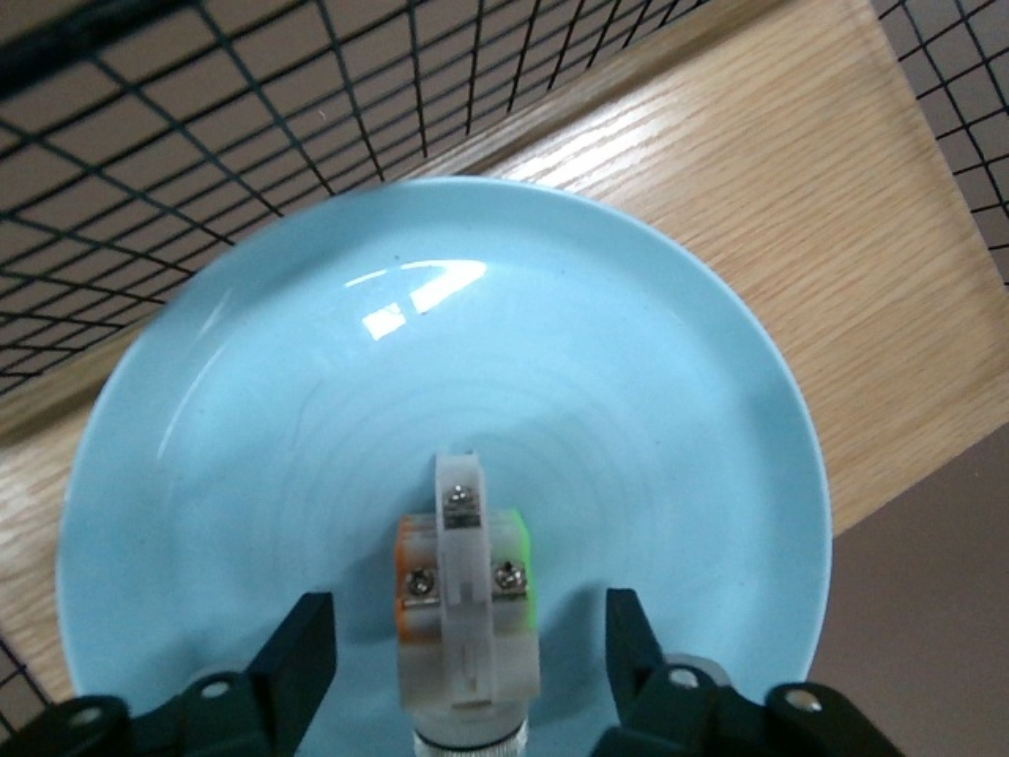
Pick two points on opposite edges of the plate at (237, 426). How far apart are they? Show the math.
True span ≈ 18.3 cm
Edges: (73, 467), (823, 467)
Apparent span = 823 - 73 = 750 px
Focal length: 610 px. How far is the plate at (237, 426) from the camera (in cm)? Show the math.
Depth = focal length × true span / apparent span = 610 × 18.3 / 750 = 14.9 cm
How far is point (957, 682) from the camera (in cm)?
37.6
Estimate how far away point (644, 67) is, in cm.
16.3
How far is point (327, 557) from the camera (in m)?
0.158
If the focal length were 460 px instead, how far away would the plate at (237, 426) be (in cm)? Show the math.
Depth = focal length × true span / apparent span = 460 × 18.3 / 750 = 11.2 cm
